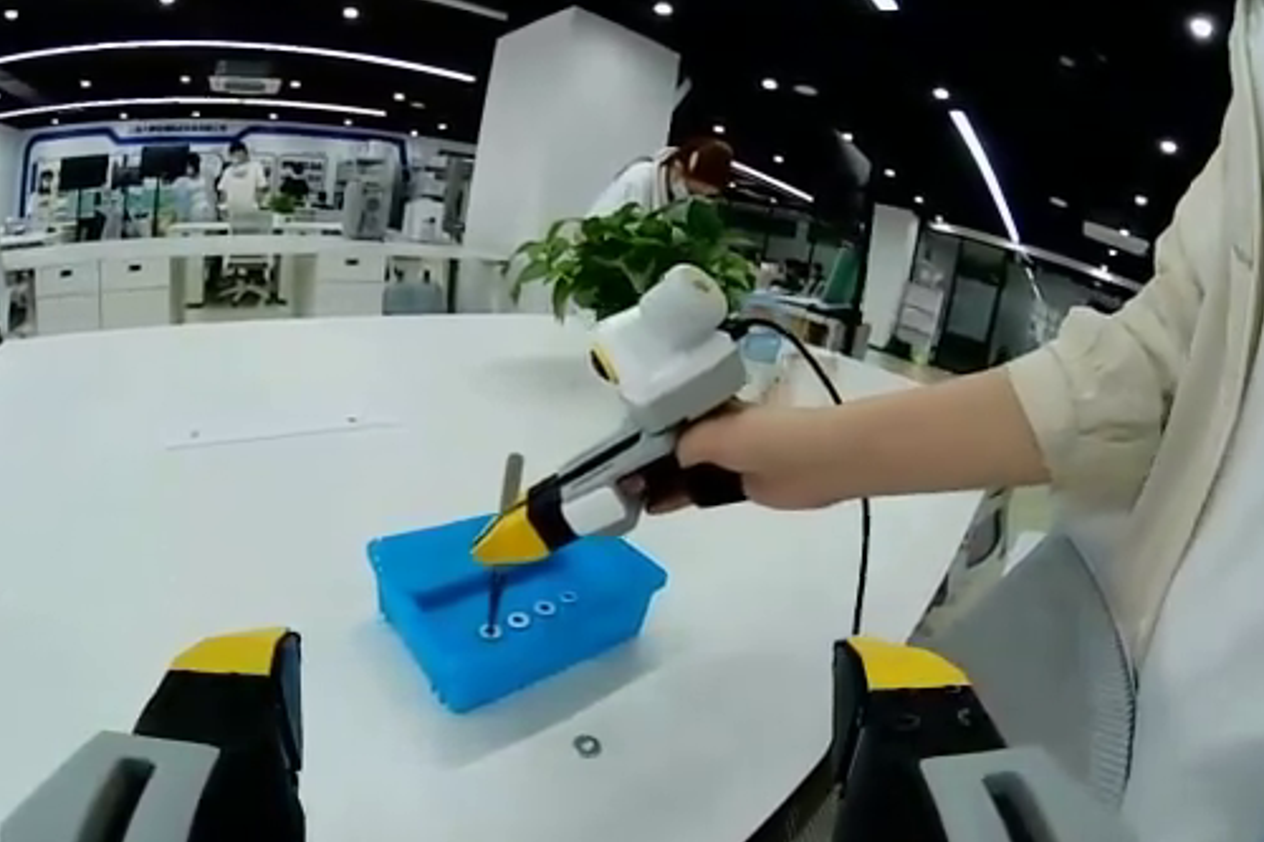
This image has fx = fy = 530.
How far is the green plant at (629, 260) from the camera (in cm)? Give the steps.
Physical span ≈ 33.3 cm
Edges: (522, 269), (731, 252)
Span in pixels = sqrt((731 - 522)^2 + (269 - 252)^2) = 210 px
Depth = focal length * physical span / span in pixels = 530 * 33.3 / 210 = 84.0 cm
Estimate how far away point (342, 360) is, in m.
0.835
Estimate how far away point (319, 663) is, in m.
0.268
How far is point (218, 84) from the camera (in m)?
3.886
